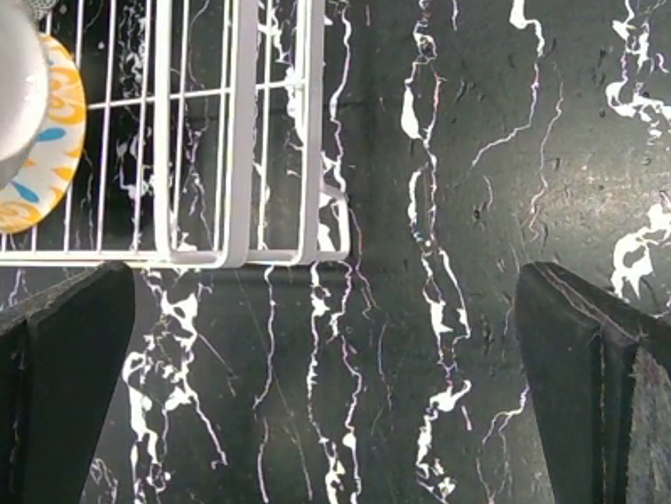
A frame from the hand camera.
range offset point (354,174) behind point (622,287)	0.06 metres.
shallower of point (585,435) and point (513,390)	Point (585,435).
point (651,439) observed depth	0.09 metres.
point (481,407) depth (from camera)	0.31 metres.
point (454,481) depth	0.32 metres.
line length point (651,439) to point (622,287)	0.21 metres.
